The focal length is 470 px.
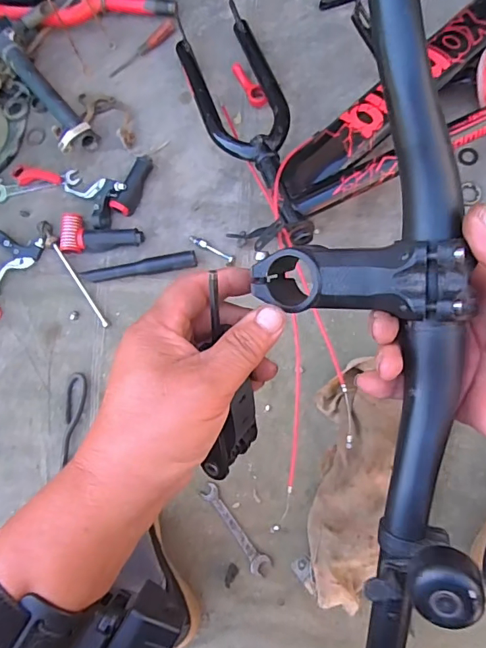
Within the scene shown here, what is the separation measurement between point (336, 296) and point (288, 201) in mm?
450

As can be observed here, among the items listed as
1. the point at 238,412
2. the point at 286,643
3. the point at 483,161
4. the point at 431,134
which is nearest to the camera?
the point at 431,134

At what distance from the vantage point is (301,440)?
2.318 ft

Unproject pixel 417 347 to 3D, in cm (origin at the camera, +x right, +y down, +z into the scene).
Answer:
(9.2, 1.2, 24.8)

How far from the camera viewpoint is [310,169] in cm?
69.9

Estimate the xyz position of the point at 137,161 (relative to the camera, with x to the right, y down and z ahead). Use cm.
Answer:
(-17.3, -26.7, 77.0)

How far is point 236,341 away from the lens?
249 millimetres

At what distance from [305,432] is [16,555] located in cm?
52.9

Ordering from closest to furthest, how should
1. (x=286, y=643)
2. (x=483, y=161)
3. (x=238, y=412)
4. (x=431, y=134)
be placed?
(x=431, y=134) → (x=238, y=412) → (x=286, y=643) → (x=483, y=161)

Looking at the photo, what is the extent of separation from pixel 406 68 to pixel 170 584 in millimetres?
650

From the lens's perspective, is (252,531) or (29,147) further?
(29,147)

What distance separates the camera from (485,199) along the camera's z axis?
2.457 feet

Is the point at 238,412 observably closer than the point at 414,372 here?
No

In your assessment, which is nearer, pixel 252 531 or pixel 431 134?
pixel 431 134

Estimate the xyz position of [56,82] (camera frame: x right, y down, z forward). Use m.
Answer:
(-0.318, -0.413, 0.805)

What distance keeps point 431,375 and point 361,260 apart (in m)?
0.071

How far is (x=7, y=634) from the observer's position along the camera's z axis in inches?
8.34

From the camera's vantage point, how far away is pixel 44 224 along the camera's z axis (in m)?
0.780

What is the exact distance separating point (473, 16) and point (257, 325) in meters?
0.730

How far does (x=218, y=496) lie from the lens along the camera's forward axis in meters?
0.711

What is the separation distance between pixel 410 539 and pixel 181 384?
0.483 ft

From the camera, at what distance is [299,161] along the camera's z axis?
70.8 centimetres

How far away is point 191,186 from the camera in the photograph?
78.4 cm
